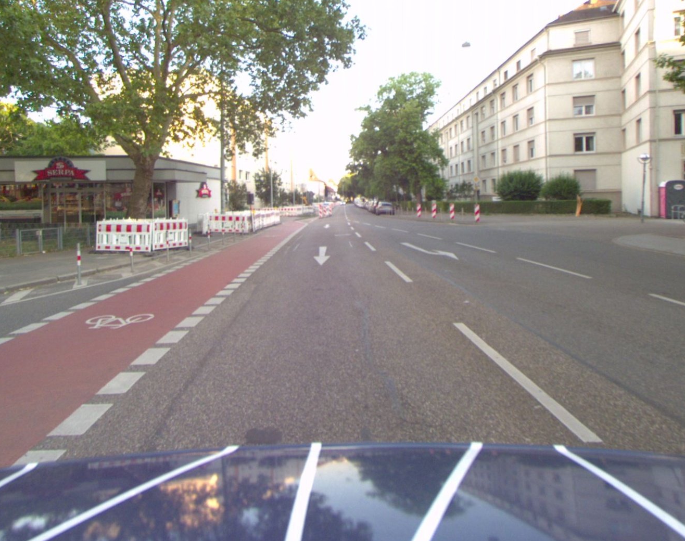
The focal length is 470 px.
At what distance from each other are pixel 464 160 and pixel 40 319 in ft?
218

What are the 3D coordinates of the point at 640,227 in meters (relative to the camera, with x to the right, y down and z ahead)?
(14.41, -2.23, 23.78)

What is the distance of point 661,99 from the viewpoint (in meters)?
28.9

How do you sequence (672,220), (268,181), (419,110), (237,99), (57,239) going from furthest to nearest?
(268,181)
(419,110)
(672,220)
(237,99)
(57,239)

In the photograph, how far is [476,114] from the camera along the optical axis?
61.0m

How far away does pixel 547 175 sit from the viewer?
40.5 metres

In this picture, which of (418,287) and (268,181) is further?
(268,181)

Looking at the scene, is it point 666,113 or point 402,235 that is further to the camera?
point 666,113

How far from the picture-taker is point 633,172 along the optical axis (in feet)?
114

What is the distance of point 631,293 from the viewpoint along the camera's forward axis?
28.6 feet

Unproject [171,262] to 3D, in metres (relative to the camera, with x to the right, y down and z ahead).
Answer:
(-5.36, -0.28, 14.62)

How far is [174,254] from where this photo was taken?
16.4 m

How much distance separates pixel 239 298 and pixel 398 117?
1893 inches

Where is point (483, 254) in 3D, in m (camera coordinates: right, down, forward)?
(4.05, -0.52, 14.04)

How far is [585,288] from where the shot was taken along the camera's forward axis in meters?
8.94

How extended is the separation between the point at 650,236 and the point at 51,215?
28758mm

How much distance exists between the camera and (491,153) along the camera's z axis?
55.1m

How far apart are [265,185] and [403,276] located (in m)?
54.0

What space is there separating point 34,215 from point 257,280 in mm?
19145

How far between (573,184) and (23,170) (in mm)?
34389

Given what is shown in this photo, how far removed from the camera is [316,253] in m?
15.6

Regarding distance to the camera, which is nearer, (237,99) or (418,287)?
(418,287)

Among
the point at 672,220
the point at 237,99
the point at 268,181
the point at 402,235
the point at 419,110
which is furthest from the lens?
the point at 268,181
